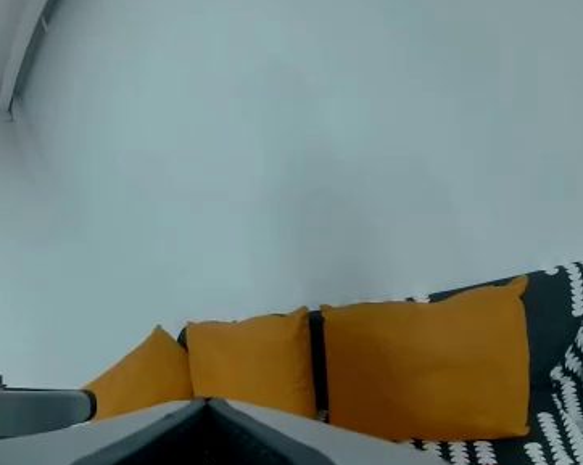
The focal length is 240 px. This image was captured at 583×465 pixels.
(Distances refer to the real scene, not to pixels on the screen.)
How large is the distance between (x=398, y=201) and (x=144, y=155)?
1030 millimetres

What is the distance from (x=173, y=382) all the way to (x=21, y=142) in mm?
2058

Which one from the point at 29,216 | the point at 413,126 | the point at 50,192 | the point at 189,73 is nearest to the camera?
the point at 413,126

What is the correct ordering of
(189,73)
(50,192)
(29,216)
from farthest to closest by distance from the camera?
(50,192), (29,216), (189,73)

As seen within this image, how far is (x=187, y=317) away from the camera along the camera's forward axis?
3.501 ft

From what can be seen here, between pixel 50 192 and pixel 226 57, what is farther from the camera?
pixel 50 192

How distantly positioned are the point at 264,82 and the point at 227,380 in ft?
3.321

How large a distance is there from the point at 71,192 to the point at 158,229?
0.950m

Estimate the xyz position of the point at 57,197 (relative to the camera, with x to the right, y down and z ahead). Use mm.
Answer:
(-1721, -370, 1311)

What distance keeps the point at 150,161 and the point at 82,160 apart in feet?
2.170

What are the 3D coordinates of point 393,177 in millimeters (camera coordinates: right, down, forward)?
(288, -155, 710)

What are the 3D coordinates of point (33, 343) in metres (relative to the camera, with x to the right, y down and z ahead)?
(-1.432, 0.591, 0.764)

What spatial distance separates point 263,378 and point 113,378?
58.6cm

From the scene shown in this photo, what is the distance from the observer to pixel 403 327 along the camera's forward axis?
0.576 metres

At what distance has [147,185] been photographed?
1006 mm

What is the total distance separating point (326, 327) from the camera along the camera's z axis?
2.155 feet

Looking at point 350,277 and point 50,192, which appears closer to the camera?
point 350,277

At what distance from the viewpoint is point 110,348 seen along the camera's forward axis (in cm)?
115.7

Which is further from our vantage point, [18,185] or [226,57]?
[18,185]

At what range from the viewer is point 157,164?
0.966 meters

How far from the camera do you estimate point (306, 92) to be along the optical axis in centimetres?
73.7

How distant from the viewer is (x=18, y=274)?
841mm

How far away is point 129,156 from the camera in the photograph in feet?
3.325
